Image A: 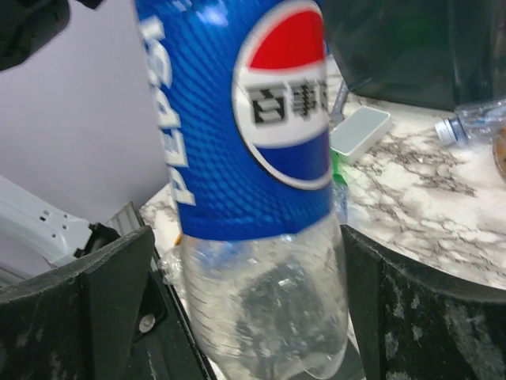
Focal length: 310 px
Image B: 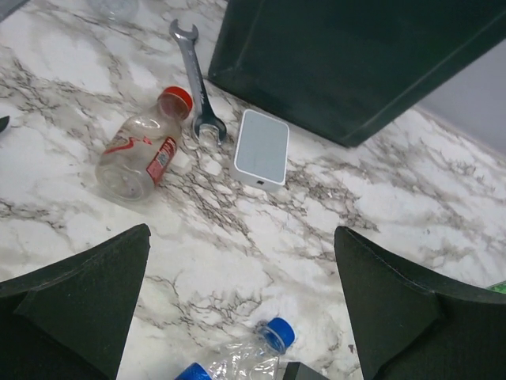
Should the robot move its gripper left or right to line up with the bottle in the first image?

right

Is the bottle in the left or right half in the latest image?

left

